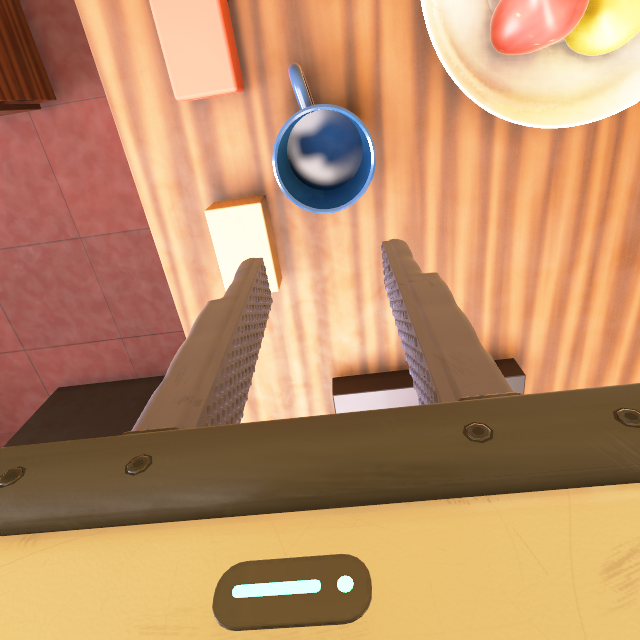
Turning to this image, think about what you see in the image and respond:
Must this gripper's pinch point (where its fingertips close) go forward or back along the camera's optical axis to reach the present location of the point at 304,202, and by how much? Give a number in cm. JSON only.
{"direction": "forward", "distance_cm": 19.0}

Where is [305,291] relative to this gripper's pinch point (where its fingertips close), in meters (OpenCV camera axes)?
(-0.020, -0.012, 0.315)

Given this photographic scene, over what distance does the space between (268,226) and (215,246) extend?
60 mm

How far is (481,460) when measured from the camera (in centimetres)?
6.6

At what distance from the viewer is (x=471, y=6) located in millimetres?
379

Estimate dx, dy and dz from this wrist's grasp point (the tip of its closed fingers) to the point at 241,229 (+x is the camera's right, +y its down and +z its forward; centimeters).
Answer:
(-8.4, -7.1, 24.0)

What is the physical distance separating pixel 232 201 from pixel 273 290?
0.344 ft

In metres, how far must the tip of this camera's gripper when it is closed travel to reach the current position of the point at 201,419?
0.118

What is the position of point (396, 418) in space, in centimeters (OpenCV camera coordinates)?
(1.4, 1.8, 7.6)

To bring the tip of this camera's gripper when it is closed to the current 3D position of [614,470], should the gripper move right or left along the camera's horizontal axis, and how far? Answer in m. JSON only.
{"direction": "right", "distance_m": 0.039}

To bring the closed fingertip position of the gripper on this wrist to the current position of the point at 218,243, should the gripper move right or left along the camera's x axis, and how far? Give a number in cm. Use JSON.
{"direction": "left", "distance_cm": 11.0}

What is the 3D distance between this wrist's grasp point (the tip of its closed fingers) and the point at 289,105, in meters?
0.295

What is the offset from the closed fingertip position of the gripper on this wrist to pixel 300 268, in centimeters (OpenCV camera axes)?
(-2.6, -3.8, 30.2)

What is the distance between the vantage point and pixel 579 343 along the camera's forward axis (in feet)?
1.802

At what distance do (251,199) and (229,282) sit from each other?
93 millimetres

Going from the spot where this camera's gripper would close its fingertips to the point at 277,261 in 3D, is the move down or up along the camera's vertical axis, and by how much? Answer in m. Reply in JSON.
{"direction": "up", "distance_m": 0.044}

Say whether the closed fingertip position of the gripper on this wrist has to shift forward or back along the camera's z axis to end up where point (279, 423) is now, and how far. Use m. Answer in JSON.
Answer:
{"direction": "back", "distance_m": 0.127}

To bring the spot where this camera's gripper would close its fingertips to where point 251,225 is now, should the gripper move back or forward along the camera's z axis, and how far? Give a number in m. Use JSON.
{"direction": "forward", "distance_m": 0.238}

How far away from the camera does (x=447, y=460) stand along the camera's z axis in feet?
0.218

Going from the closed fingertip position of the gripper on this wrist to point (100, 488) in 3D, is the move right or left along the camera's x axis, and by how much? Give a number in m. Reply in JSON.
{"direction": "left", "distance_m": 0.039}
